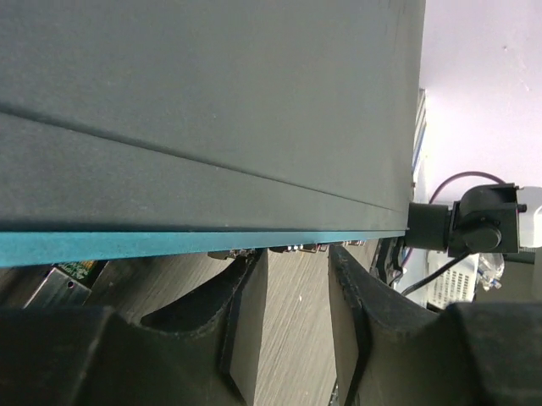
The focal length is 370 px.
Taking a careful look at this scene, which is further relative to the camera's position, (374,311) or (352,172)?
(352,172)

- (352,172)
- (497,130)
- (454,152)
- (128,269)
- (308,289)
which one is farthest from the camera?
(454,152)

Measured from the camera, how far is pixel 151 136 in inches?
2.76

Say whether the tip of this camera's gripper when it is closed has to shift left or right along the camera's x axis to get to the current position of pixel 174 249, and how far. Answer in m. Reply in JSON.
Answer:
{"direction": "left", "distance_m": 0.030}

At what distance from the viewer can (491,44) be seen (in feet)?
1.874

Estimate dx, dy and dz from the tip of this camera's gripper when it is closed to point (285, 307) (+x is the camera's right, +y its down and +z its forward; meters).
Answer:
(-0.001, 0.045, 0.074)

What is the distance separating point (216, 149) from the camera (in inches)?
3.42

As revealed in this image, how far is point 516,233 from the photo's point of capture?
0.387 meters

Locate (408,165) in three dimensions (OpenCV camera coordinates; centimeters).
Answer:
(12.3, -3.4, 31.8)

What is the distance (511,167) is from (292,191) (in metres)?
0.754

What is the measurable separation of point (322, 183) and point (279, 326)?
4.29 inches

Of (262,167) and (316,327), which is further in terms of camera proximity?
(316,327)

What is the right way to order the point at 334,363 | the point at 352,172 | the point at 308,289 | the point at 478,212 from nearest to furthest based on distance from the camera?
the point at 352,172 → the point at 308,289 → the point at 334,363 → the point at 478,212

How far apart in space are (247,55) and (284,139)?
29mm

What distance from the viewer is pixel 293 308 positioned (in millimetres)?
232

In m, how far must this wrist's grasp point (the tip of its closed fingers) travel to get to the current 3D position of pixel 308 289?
0.113

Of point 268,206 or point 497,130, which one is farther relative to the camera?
point 497,130

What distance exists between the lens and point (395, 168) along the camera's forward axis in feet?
0.872

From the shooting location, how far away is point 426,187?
76.2cm

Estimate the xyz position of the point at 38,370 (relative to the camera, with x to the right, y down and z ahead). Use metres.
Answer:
(-0.019, 0.014, 0.032)

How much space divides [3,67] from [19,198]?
0.017 meters

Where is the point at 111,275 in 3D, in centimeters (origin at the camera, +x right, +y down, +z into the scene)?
(-4.8, 2.2, 11.5)

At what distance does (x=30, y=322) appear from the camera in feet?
0.115

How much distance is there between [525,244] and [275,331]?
33.6 cm

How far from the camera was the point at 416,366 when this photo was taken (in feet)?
0.144

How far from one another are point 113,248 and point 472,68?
27.80 inches

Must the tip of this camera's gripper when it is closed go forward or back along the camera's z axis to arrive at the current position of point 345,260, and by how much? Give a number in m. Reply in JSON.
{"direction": "back", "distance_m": 0.035}
